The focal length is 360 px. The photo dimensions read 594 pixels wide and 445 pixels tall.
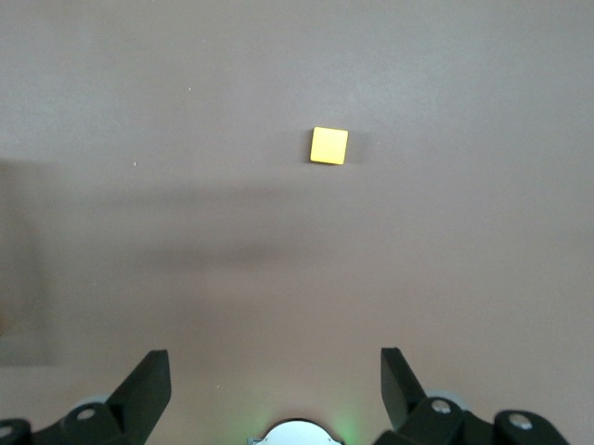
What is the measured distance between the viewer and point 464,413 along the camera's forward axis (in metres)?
0.105

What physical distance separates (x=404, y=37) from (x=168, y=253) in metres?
0.519

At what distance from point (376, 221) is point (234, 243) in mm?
245

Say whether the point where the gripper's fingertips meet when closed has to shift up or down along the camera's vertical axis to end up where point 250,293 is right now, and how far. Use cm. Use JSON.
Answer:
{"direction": "down", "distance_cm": 6.5}

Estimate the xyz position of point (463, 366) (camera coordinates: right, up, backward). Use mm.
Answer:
(307, -268, -667)

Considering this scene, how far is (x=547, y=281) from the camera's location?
621 millimetres

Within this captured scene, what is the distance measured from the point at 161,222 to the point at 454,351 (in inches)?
22.77

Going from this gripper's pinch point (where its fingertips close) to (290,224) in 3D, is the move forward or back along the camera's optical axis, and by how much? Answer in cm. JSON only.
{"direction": "forward", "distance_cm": 44.7}

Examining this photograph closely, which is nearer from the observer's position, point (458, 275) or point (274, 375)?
point (458, 275)

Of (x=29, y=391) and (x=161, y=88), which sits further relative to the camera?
(x=29, y=391)

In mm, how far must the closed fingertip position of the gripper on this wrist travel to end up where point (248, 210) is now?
457

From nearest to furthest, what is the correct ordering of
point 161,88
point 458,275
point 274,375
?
1. point 161,88
2. point 458,275
3. point 274,375

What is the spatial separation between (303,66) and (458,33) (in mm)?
236

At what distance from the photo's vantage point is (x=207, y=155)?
58.7cm

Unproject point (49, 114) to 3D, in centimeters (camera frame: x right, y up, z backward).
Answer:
(-40.6, 17.8, -57.8)

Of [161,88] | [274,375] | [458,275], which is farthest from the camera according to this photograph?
[274,375]

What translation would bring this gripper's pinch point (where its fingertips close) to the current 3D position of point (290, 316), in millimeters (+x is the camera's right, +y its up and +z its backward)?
(-6, -109, -490)

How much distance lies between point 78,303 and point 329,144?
0.542 metres

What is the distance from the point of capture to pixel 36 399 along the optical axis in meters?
0.717

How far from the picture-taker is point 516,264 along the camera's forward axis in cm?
61.6

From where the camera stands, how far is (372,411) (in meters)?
0.697

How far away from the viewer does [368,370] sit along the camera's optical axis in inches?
26.59

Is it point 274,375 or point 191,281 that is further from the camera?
point 274,375

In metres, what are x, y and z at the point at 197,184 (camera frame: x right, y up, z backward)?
(-0.170, 0.065, -0.599)

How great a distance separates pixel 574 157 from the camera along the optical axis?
56.9cm

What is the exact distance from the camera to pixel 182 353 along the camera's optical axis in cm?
68.0

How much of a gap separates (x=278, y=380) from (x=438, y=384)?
11.98 inches
